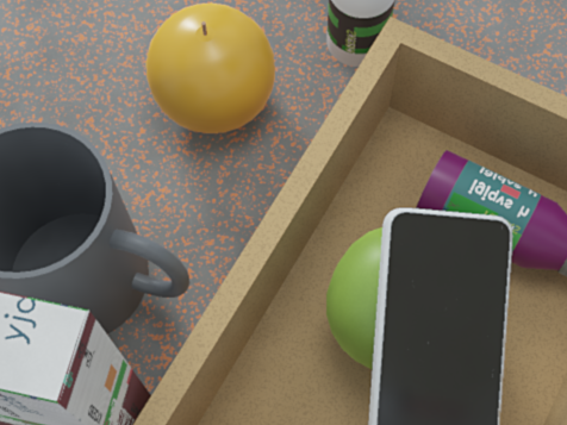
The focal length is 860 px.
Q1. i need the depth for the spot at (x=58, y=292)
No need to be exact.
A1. 44 cm, roughly.

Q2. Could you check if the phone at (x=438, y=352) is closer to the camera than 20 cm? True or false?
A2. false

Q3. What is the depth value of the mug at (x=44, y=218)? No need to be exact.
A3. It's 54 cm away.

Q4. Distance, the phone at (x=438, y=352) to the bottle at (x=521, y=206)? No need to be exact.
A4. About 12 cm.

